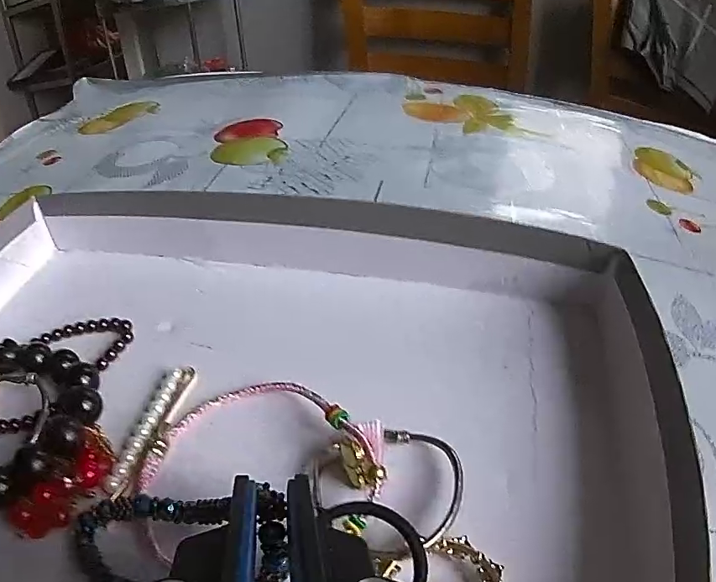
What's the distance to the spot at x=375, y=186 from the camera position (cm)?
Looks like 31.5 centimeters.
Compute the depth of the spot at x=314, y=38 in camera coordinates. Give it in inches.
46.6 inches or so.
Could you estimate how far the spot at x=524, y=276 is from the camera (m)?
The depth is 0.218 meters.
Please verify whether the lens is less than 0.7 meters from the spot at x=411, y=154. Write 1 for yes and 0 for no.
1
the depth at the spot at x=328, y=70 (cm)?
Around 123.2 centimeters.
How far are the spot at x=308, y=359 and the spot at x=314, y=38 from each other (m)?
Estimated: 1.191 meters.
